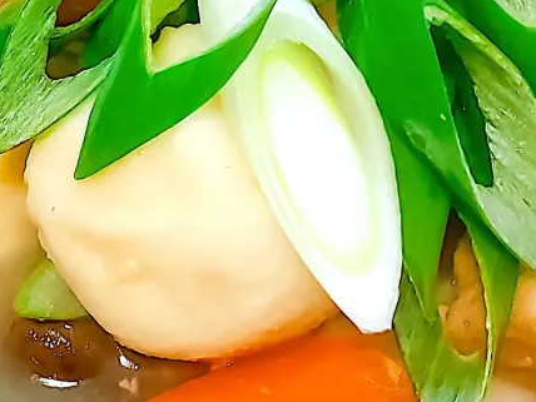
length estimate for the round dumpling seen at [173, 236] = 3.9 centimeters.
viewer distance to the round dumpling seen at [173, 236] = 21.5 centimeters.
